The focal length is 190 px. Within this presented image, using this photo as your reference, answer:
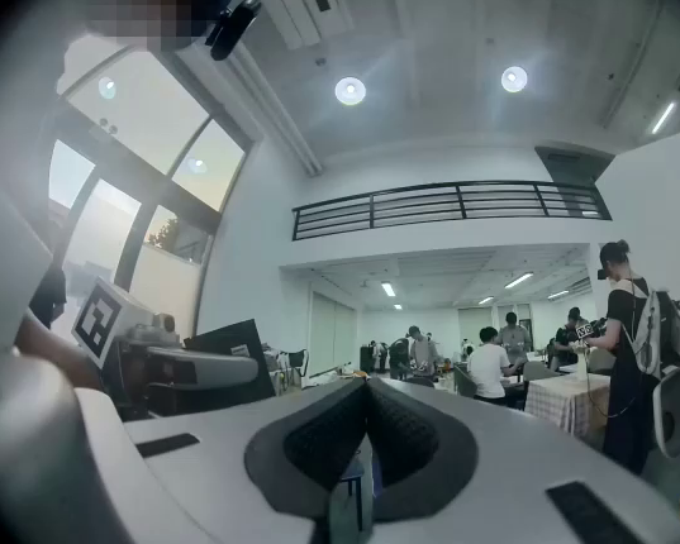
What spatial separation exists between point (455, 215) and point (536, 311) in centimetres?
755.7

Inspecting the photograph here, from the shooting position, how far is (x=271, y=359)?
2.359 meters

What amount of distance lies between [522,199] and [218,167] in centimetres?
574.9

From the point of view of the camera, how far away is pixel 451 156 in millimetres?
3550

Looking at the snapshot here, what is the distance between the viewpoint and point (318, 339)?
500.9 cm

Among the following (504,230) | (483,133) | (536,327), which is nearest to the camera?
(504,230)

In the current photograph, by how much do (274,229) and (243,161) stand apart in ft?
4.940

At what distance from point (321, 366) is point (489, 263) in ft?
16.605

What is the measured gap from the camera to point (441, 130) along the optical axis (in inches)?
135.54

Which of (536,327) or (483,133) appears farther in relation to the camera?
(536,327)

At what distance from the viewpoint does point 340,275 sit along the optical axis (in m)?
4.905

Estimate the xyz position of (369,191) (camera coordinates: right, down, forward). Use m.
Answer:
(0.603, -1.753, 3.960)

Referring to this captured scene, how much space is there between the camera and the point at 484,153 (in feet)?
10.794

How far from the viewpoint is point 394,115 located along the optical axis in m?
3.372

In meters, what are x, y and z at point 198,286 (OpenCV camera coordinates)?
(-2.161, 0.198, 2.614)

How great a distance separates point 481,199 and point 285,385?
179.97 inches

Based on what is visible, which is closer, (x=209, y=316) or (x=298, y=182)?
(x=209, y=316)

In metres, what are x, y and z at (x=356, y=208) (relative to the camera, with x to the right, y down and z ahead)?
(0.315, -1.295, 3.762)

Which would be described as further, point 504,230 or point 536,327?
point 536,327

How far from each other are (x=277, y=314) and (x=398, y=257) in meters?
2.500

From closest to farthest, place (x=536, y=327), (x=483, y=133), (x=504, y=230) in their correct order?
1. (x=504, y=230)
2. (x=483, y=133)
3. (x=536, y=327)

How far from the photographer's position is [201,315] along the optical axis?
2471mm

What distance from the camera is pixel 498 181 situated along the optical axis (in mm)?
2853
